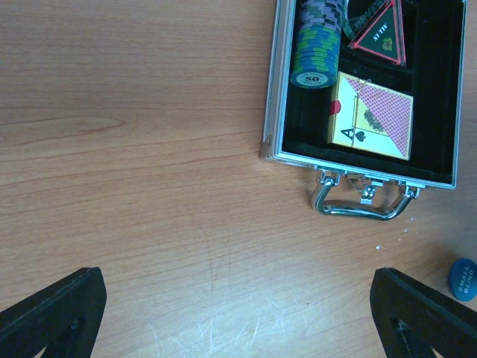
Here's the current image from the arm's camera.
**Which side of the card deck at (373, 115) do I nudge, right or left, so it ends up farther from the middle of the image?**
Left.

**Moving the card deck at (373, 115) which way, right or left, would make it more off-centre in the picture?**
Right.

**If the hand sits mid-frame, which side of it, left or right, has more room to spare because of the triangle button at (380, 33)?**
Left.

